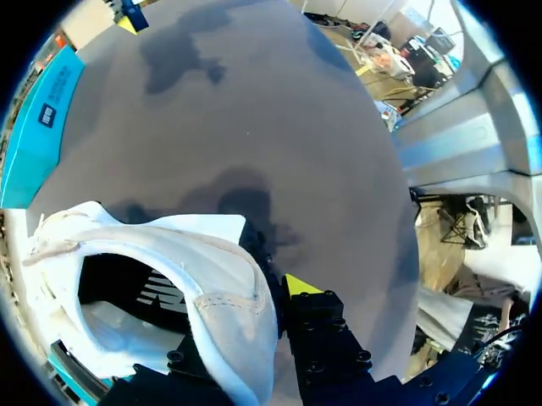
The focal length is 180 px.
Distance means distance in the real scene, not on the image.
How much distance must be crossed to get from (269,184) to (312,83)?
186 mm

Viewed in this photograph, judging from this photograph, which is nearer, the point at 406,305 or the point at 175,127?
the point at 175,127

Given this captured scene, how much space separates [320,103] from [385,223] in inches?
8.35

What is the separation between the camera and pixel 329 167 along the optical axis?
0.228m

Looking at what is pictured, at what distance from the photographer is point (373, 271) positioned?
0.233 metres

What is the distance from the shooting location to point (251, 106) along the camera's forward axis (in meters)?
0.217

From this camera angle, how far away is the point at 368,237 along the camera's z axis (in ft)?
0.766

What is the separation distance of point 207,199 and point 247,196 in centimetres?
4.9

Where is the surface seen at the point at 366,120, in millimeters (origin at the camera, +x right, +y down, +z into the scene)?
(162, -145, 243)

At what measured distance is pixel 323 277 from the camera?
0.221 metres

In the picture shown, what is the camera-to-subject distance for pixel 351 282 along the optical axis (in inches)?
8.95

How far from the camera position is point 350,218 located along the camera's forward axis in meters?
0.230

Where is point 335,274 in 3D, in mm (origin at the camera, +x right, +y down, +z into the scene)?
(91, 93, 224)

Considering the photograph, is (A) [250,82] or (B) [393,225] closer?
(A) [250,82]

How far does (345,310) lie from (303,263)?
0.381ft

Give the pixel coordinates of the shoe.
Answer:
(224, 283)

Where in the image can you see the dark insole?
[157,292]

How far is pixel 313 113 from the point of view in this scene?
229 mm
